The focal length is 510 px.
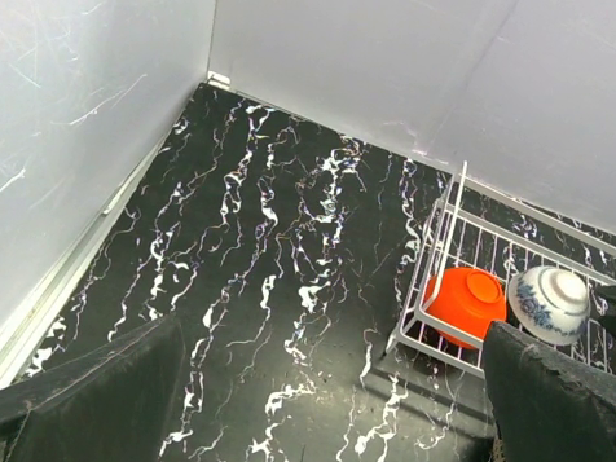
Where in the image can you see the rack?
(431, 265)

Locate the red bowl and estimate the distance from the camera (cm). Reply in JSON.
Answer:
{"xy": [466, 302], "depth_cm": 58.3}

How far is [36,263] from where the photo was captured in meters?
0.57

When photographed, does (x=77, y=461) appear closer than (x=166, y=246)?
Yes

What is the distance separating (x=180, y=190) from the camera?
70.2 cm

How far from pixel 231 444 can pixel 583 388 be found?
478mm

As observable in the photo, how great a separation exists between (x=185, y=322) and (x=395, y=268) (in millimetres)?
302

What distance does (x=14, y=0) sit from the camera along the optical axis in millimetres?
397

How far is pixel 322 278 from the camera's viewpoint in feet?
2.21

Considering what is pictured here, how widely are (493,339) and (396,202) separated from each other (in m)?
0.68

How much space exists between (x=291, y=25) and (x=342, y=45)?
8.3cm

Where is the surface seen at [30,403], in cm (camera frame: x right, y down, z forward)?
(-4.6, 2.8, 8.4)

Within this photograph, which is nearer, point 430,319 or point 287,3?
point 430,319

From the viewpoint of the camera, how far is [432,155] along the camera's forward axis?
0.90m

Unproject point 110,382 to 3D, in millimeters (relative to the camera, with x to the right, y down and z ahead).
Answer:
(-40, 31, 103)

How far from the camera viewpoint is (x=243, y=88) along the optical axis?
87.9cm

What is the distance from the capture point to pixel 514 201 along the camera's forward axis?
0.86 m

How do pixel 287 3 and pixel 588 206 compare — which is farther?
pixel 588 206

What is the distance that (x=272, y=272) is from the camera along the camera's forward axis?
657mm
